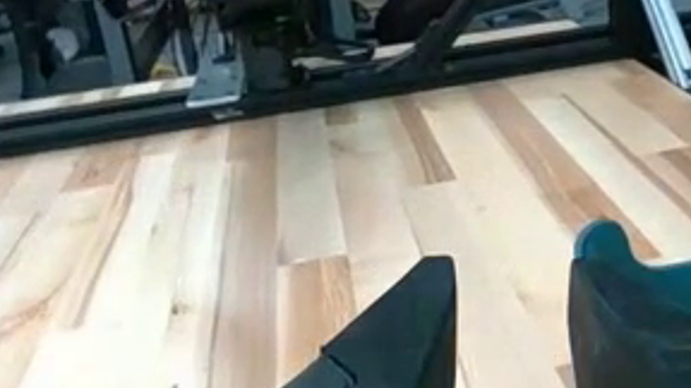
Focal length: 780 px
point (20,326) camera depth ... 16.4 inches
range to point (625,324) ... 3.1 inches
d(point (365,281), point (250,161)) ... 6.9 inches
